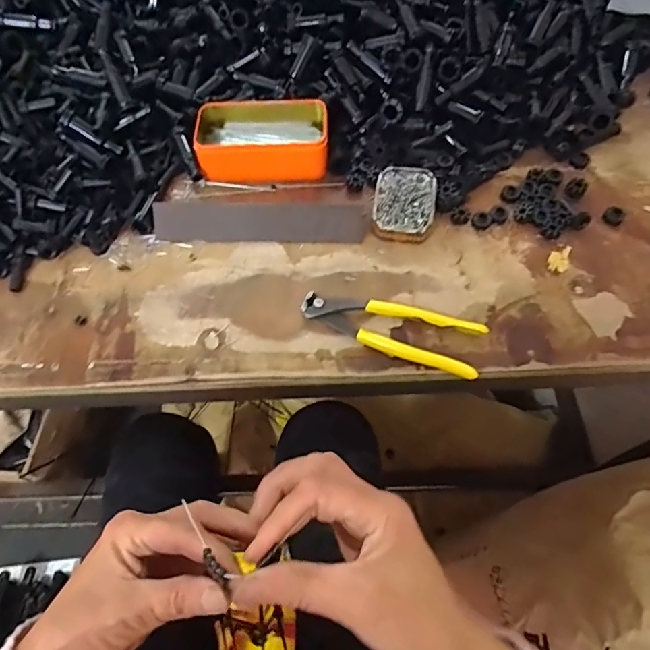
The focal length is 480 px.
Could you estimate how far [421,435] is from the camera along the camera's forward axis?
1098 mm

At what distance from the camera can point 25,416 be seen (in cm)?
92.4

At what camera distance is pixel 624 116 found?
56.9 centimetres

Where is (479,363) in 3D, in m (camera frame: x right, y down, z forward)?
(0.138, 0.035, 0.434)

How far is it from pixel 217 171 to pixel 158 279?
5.70 inches

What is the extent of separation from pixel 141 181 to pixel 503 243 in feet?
1.274

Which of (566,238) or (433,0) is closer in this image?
(566,238)

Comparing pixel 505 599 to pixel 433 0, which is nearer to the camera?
pixel 433 0

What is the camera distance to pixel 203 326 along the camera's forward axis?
457 mm

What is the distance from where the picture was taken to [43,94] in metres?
0.531

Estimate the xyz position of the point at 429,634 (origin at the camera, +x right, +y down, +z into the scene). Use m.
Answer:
(0.050, 0.149, 0.230)

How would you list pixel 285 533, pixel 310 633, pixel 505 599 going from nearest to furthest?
pixel 285 533
pixel 310 633
pixel 505 599

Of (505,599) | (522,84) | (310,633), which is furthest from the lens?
(505,599)

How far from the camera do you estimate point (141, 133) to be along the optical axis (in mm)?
542

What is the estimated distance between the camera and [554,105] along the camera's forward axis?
1.874ft

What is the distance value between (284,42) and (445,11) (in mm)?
187

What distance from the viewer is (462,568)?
776mm

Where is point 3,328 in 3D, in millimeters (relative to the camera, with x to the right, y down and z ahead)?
(-312, 4, 453)

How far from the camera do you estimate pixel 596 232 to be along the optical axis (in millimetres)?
495

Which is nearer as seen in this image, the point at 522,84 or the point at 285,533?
the point at 285,533

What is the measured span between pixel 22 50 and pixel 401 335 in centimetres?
53.7

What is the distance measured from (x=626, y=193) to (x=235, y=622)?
586 millimetres

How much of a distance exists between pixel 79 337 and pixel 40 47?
14.31 inches
